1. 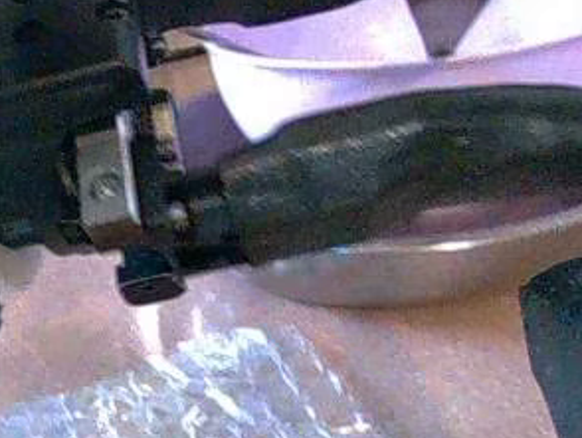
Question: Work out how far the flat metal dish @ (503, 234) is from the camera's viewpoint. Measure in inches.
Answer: 7.9

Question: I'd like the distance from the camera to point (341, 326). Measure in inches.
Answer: 9.1

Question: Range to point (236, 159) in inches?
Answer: 5.1

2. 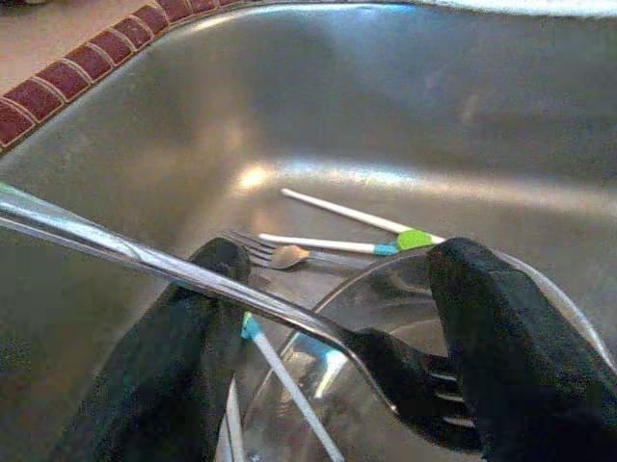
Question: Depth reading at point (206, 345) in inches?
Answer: 2.6

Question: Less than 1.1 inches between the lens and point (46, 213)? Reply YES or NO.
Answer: NO.

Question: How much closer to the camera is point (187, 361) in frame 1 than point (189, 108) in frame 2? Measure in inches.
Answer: 1.4

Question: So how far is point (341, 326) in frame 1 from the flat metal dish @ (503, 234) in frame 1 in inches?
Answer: 2.2

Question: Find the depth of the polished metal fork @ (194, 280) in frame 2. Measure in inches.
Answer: 2.7

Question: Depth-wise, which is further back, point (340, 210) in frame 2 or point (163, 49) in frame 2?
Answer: point (340, 210) in frame 2

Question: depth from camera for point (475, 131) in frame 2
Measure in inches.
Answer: 10.0

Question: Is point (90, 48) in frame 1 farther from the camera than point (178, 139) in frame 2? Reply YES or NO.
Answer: NO.

